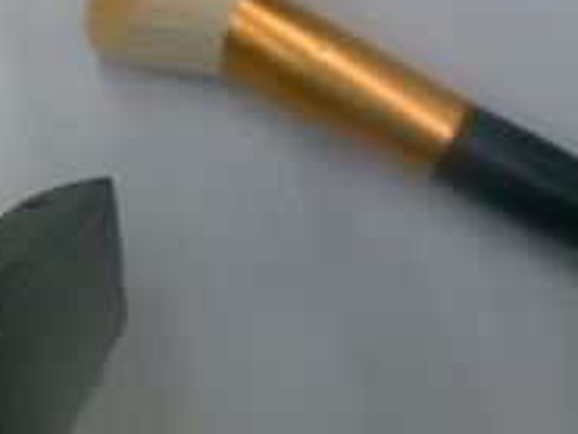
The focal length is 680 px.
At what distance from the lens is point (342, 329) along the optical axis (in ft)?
0.463

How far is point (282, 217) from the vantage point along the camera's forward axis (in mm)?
143

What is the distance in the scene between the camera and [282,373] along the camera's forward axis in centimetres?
14.3

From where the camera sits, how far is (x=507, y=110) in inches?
5.31

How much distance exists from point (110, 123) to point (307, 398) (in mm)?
71

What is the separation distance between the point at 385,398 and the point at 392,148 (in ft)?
0.168

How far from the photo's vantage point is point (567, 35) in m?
0.133

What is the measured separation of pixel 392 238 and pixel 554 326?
3.7 cm

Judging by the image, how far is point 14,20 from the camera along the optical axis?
5.98 inches

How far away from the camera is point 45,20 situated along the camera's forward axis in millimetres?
151

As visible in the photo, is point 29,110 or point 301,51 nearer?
point 301,51

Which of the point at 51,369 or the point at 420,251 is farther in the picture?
the point at 420,251

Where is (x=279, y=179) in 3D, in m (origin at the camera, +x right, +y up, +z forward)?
(-0.002, 0.008, 0.143)

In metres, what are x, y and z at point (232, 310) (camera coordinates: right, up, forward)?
(-0.011, -0.019, 0.145)

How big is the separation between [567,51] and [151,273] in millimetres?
98

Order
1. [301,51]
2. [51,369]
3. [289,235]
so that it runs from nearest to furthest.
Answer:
[51,369]
[301,51]
[289,235]

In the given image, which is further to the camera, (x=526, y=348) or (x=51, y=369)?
(x=526, y=348)

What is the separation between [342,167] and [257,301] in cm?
3.3

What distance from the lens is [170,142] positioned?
0.146m

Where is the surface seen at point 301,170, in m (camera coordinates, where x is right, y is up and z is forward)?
(0.003, 0.010, 0.142)

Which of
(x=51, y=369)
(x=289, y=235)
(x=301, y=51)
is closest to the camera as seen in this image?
(x=51, y=369)

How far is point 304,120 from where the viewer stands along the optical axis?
0.465 ft
